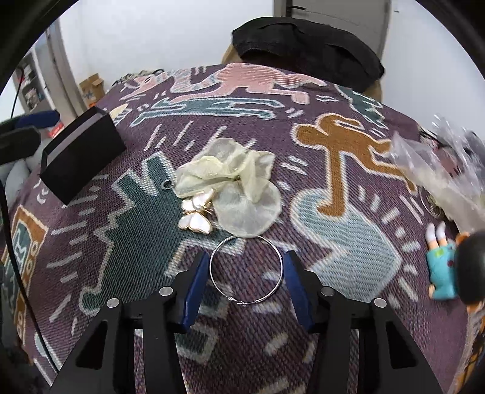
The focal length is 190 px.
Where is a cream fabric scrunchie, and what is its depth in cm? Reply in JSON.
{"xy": [246, 201], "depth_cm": 15.0}
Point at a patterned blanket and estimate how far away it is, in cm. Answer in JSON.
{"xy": [354, 219], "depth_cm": 14.1}
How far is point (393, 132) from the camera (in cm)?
22.3
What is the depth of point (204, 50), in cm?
114.8
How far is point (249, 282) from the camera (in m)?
0.118
